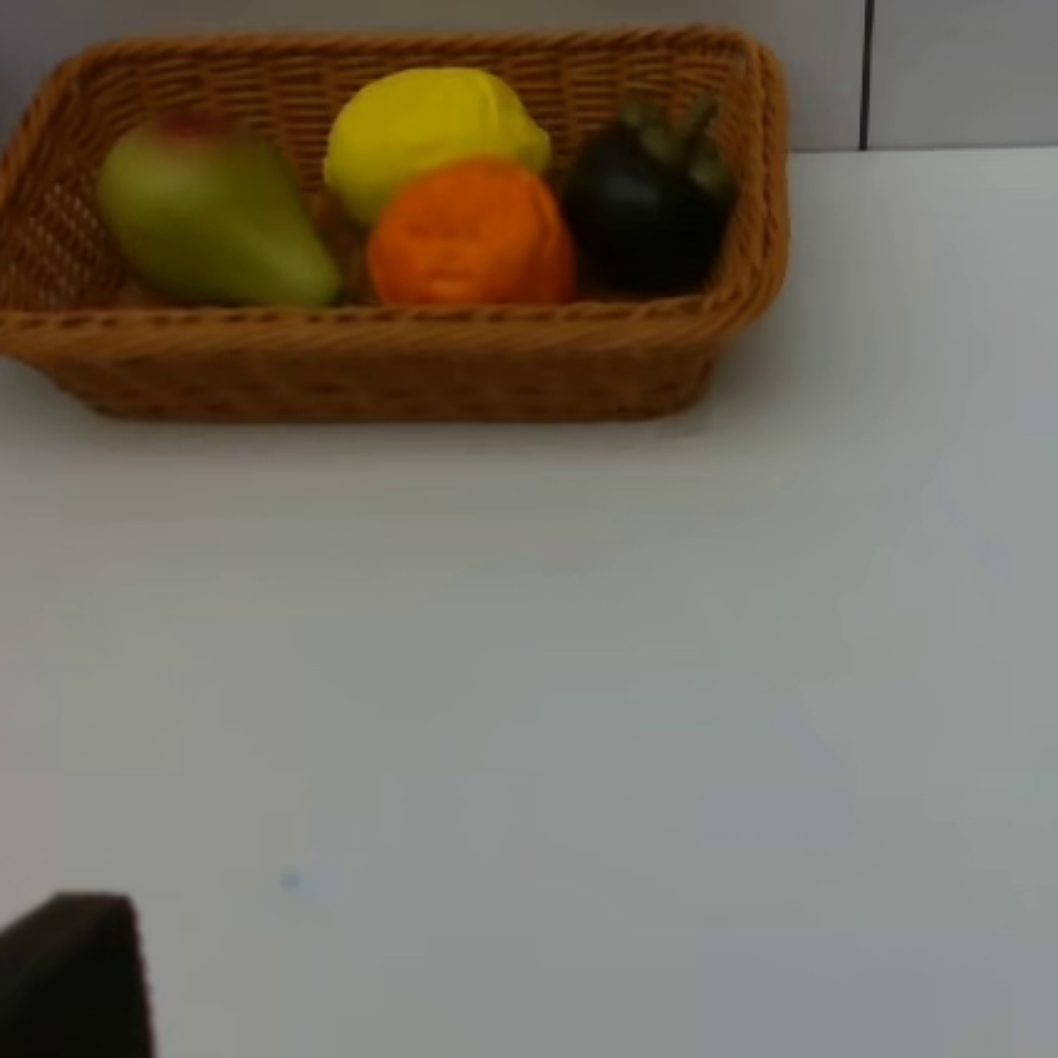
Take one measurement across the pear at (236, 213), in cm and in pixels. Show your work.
Actual span ≈ 6.9 cm
Edges: (130, 264), (298, 184)
Apparent span = √((298 - 130)² + (264 - 184)²) = 186 px
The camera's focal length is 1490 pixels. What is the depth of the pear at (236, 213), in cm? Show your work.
Depth = focal length · actual span / apparent span = 1490 · 6.9 / 186 = 55.3 cm
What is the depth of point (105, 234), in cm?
60.5
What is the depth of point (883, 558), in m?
0.50
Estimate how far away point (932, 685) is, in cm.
45.8
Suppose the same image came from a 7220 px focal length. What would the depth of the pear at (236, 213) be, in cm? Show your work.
Depth = focal length · actual span / apparent span = 7220 · 6.9 / 186 = 267.8 cm
